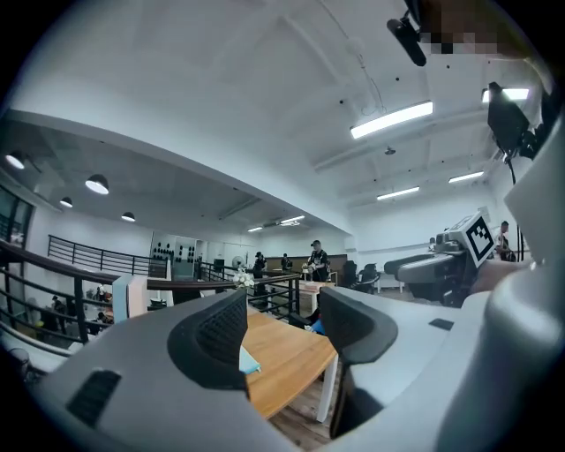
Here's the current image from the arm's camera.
Operator: Of the two, point x=329, y=252 and point x=297, y=125, which is closest to the camera? Answer in JSON.
Robot: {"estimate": "point x=297, y=125"}
Operator: Camera-to-point x=369, y=127 range, in m? Answer in JSON.
Robot: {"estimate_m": 1.34}
Operator: Compute the depth difference, point x=327, y=263 minus point x=346, y=127. Use m. Answer in JSON.
Robot: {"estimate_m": 0.78}
Operator: distance camera point x=238, y=131
Use m. Answer in JSON.
Robot: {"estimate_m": 1.64}
Operator: How distant is point x=369, y=127 from point x=346, y=127, in m? Answer in JSON.
Robot: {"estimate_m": 1.03}
Operator: So how far away from us is point x=366, y=206 in this picture, in m? Answer in JSON.
Robot: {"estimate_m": 4.59}
Operator: Let me check the distance from point x=238, y=131 to point x=329, y=252. Use m. Answer in JSON.
Robot: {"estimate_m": 5.03}
